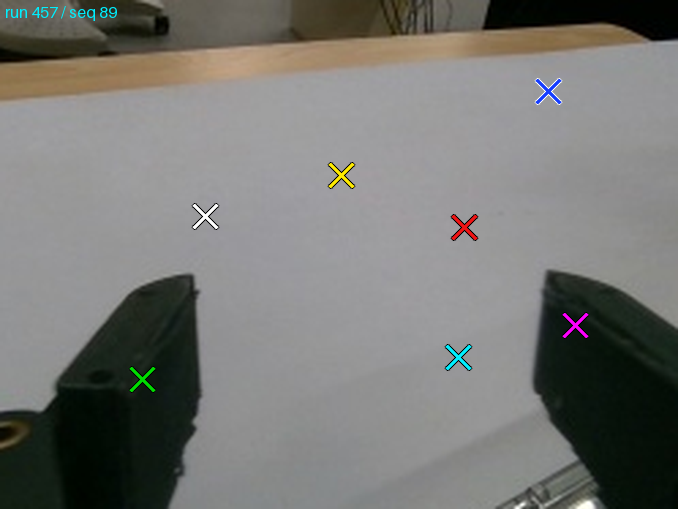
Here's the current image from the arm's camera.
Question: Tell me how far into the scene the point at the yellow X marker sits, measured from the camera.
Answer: ~31.5 centimetres

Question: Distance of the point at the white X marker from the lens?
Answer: ~27.0 centimetres

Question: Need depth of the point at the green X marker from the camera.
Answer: ~6.9 centimetres

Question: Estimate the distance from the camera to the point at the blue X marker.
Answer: ~45.3 centimetres

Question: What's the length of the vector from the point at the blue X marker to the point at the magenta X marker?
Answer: ~40.6 centimetres

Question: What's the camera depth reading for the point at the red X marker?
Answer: ~29.7 centimetres

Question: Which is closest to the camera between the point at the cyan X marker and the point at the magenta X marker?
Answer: the point at the magenta X marker

